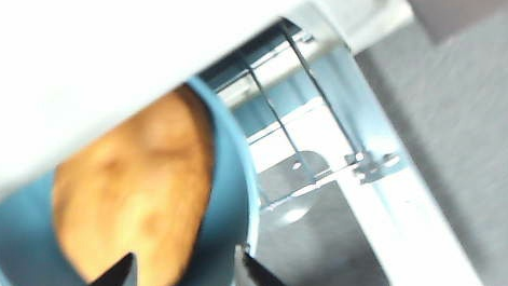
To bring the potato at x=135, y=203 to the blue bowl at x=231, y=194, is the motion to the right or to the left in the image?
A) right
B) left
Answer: A
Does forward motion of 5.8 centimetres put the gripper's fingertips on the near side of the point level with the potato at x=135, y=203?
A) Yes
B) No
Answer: B
